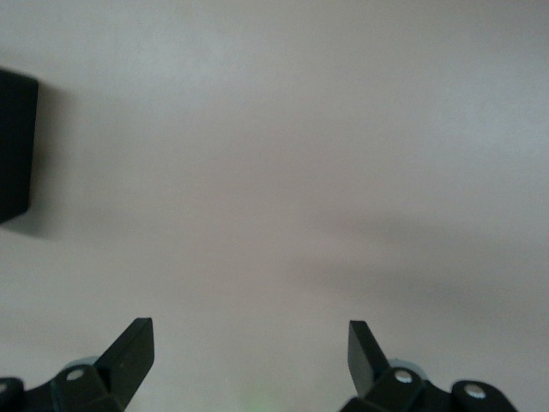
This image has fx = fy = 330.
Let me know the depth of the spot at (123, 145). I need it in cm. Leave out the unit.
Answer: 51.5
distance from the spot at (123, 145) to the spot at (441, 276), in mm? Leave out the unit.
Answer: 545
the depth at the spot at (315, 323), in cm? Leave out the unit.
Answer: 56.0
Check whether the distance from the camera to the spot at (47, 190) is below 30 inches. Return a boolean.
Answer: true
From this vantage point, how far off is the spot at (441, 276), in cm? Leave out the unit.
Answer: 52.9
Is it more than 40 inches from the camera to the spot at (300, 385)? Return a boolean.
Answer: false
